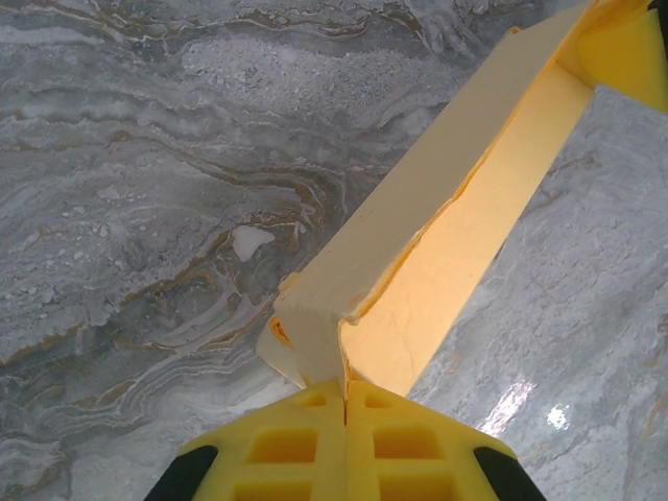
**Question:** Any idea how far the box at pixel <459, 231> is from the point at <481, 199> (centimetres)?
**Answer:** 1.4 cm.

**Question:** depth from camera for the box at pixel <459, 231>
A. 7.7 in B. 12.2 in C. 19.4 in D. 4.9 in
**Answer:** D

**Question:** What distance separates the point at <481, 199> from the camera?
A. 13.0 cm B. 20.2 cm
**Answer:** A

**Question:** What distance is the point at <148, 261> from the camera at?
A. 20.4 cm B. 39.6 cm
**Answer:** A

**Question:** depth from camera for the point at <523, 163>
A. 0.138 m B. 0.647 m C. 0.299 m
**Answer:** A

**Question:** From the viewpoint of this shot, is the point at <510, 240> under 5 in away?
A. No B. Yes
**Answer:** A

